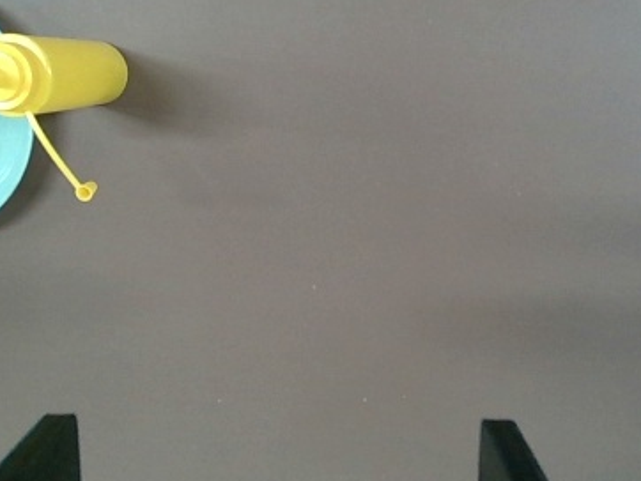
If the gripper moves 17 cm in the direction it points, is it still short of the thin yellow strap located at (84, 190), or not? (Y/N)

Y

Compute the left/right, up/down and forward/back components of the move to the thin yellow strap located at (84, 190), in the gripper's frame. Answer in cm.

13.7 to the left, 2.7 up, 25.9 forward

